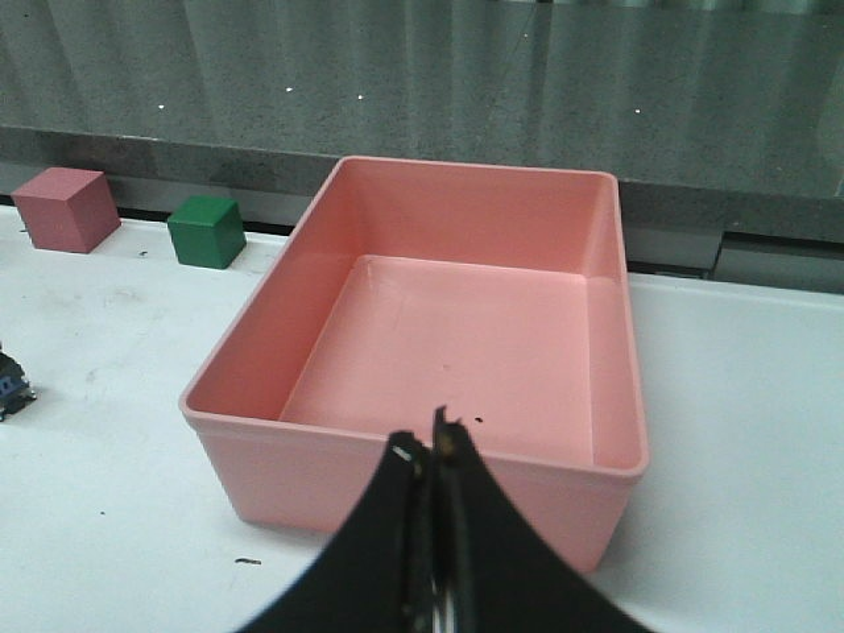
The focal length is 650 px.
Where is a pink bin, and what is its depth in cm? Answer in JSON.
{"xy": [429, 284], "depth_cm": 58.5}
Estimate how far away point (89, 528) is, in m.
0.399
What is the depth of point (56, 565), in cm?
38.0
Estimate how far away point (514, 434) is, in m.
0.447
